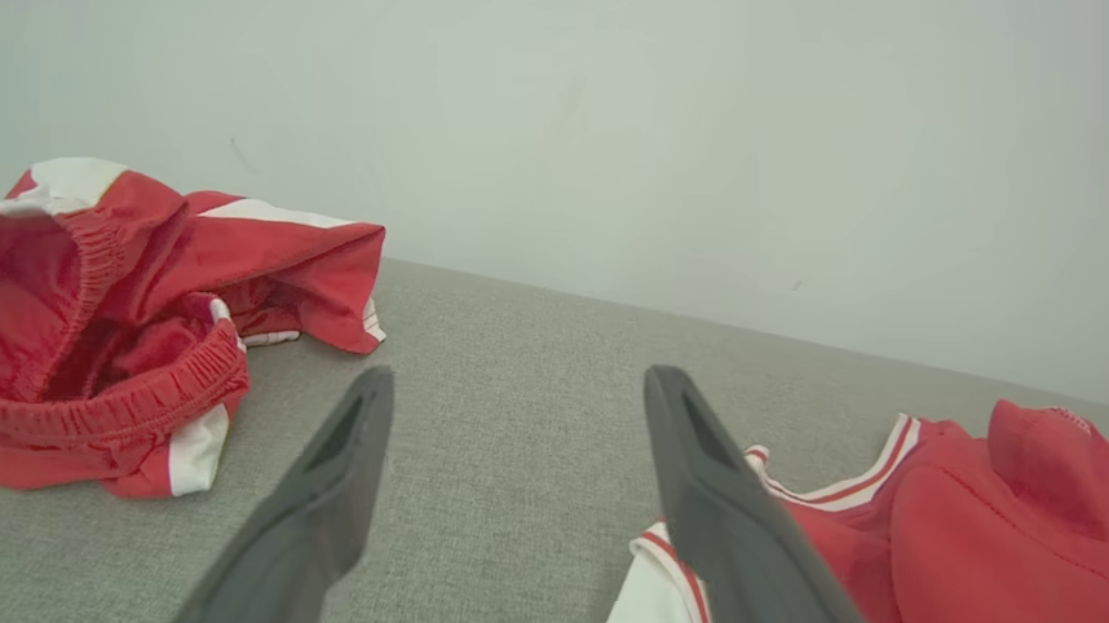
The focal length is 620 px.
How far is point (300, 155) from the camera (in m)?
0.604
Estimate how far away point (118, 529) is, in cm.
22.6
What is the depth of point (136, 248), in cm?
24.6
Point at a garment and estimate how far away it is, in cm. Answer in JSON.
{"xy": [88, 301], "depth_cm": 22.3}
